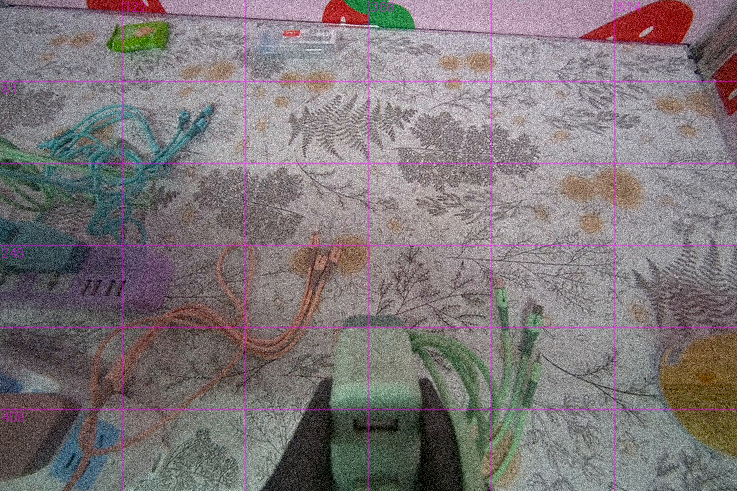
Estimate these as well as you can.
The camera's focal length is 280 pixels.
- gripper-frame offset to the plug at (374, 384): Right: 0 millimetres, up: 17 millimetres, back: 8 millimetres.
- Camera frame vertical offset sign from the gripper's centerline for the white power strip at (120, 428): Down.
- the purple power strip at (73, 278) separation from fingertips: 302 millimetres.
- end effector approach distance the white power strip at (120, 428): 62 millimetres.
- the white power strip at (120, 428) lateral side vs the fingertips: Left.
